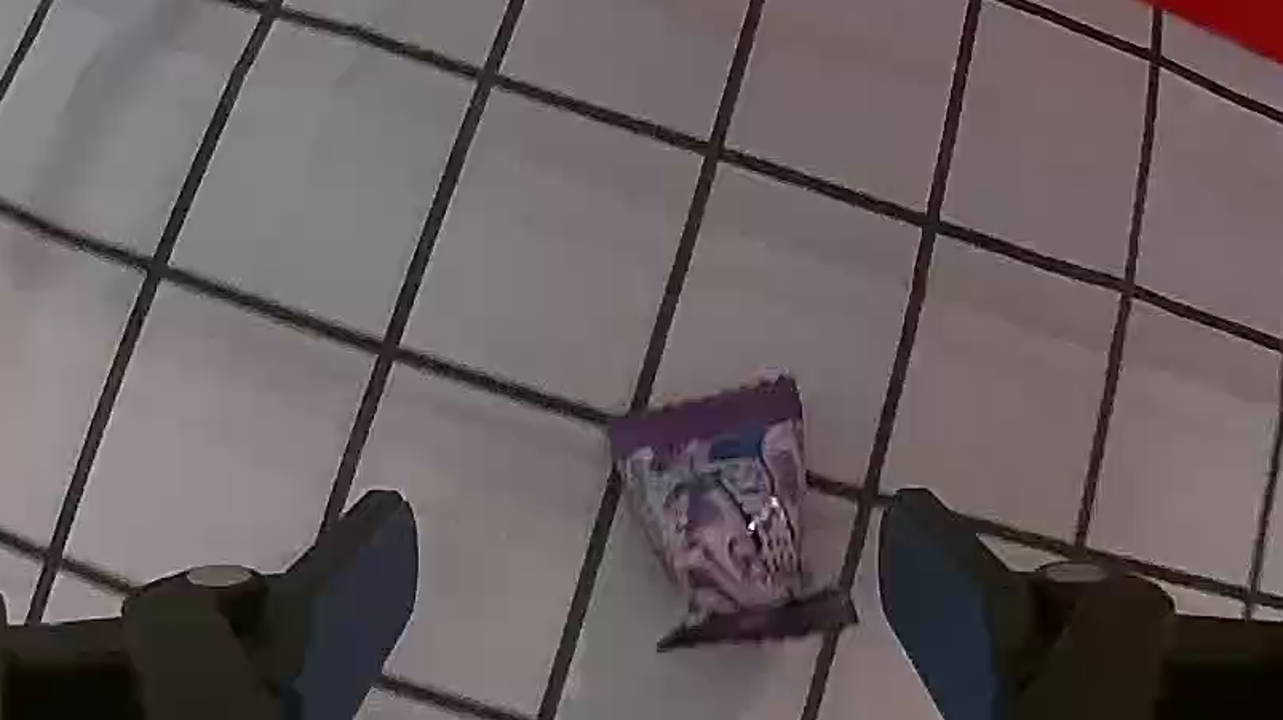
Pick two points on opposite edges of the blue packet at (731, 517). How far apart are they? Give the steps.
Physical size ≈ 3.7 cm
Edge pixels: (703, 398), (761, 639)
Apparent size = √((761 − 703)² + (639 − 398)²) = 248 px
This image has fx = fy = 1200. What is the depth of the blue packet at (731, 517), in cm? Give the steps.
Depth = focal length × physical size / apparent size = 1200 × 3.7 / 248 = 17.9 cm
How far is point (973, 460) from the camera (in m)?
0.185
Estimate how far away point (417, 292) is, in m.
0.179
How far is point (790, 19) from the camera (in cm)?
20.2
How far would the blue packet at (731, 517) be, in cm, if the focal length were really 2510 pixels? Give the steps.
Depth = focal length × physical size / apparent size = 2510 × 3.7 / 248 = 37.4 cm
